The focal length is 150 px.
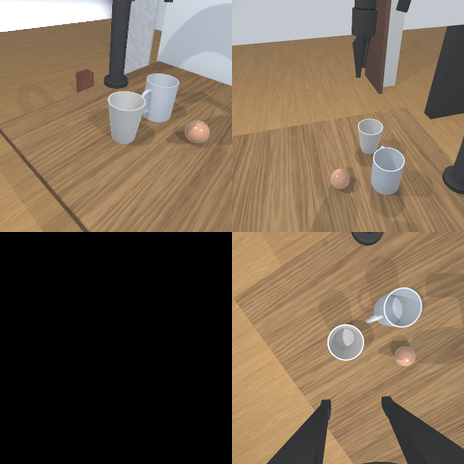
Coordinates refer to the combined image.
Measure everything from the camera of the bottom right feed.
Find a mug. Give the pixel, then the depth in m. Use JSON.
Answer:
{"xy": [397, 308], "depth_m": 0.437}

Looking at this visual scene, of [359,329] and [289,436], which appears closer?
[359,329]

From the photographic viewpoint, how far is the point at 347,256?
0.411 meters

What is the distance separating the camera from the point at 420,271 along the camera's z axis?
42.4 cm

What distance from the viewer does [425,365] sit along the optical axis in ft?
1.563

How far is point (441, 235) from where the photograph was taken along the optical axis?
40.9cm

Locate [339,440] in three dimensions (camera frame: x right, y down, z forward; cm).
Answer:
(-2.9, 31.3, 51.6)

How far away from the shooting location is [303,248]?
1116 millimetres

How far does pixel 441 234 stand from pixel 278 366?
4.222 ft

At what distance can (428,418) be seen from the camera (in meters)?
0.512

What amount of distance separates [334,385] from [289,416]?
1121 mm

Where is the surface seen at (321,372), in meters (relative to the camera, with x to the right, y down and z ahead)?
(-0.080, 0.077, 0.470)

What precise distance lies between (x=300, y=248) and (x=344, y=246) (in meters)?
0.911

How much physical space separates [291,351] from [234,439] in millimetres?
1521

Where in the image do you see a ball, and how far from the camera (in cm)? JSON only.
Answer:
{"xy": [405, 356], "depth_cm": 41.2}

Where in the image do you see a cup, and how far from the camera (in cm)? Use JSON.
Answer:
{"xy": [345, 342], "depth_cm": 45.0}

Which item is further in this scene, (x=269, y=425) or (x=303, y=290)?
(x=269, y=425)

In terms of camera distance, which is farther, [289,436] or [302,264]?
[289,436]

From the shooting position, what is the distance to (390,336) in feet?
1.496

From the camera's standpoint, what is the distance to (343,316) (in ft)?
1.443
